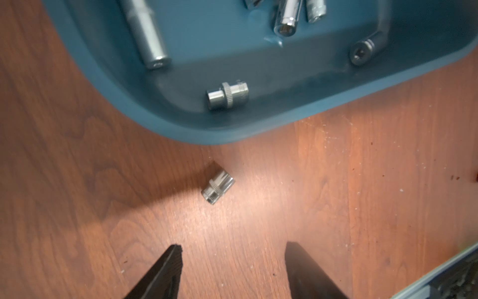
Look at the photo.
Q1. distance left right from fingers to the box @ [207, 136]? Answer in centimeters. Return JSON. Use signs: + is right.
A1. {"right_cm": -1.2}

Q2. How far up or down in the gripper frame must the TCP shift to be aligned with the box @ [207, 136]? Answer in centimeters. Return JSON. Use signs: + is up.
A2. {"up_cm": 6.3}

